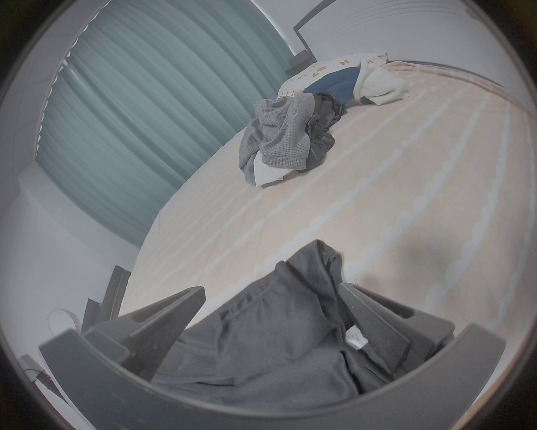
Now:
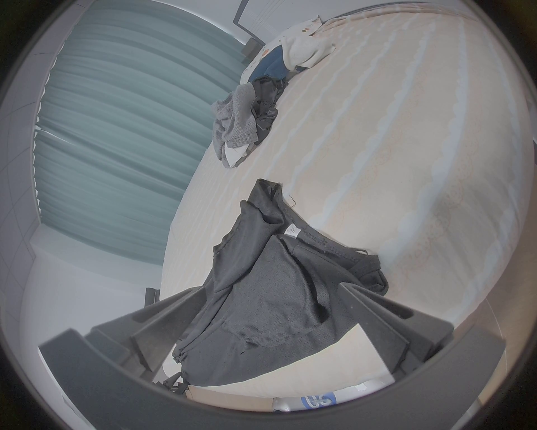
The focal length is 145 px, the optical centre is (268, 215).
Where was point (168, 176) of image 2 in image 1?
[172, 160]
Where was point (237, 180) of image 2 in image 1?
[262, 208]
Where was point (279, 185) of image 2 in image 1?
[340, 255]
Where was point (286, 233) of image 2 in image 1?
[344, 336]
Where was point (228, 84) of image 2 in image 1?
[264, 88]
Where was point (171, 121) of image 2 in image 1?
[195, 105]
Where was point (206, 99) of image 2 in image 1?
[237, 95]
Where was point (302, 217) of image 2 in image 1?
hidden
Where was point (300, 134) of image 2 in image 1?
[375, 191]
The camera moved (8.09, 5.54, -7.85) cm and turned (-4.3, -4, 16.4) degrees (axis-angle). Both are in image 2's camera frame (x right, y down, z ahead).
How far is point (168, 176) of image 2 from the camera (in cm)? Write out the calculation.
Match in image 1: (172, 160)
Lens distortion: too large to triangulate
Estimated depth ≈ 141.9 cm
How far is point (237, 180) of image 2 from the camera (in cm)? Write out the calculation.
Match in image 1: (262, 208)
Lens distortion: small
Corrected for the turn = (262, 208) rotated by (4.3, 4, -16.4) degrees = (269, 198)
Disparity in x = 269 − 237 = 32 px
Pixels from centre = 269 − 268 = 1 px
Depth = (focal length × move right − pixels from centre × move ahead) / disparity = (145 × 8.09 − 1 × (-7.85)) / 32 = (1173.05 − (-7.85)) / 32 = 1180.9 / 32 = 36.9 cm
